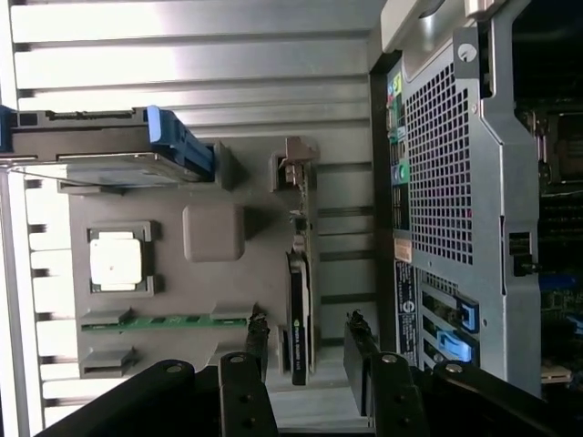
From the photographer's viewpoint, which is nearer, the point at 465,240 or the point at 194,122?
the point at 465,240

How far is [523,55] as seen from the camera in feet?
0.992

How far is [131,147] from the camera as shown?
0.164 meters

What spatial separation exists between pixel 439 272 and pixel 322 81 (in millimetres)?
196

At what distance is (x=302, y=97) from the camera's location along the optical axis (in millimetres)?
321

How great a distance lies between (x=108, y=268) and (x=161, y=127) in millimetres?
189

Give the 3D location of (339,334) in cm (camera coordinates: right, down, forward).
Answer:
(4.5, 10.3, 32.9)

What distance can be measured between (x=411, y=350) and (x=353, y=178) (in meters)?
0.160

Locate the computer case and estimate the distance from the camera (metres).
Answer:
(447, 165), 0.207 metres

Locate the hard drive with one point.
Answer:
[91,147]

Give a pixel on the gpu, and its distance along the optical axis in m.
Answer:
(298, 314), 0.245 m

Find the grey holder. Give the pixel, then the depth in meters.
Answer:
(182, 292), 0.318 meters

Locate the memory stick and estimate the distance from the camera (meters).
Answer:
(163, 321), 0.302 meters

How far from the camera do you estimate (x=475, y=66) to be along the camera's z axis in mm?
170

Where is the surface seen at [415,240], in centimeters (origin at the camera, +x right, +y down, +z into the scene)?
(9.2, 1.3, 26.2)

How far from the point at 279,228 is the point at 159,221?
0.344 ft

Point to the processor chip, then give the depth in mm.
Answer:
(116,260), 298 mm

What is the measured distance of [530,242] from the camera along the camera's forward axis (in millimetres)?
159

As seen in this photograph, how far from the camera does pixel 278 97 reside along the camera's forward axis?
1.050 ft

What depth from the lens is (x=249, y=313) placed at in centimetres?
29.7

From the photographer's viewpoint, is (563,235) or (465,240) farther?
(563,235)

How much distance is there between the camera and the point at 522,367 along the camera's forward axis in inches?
6.29
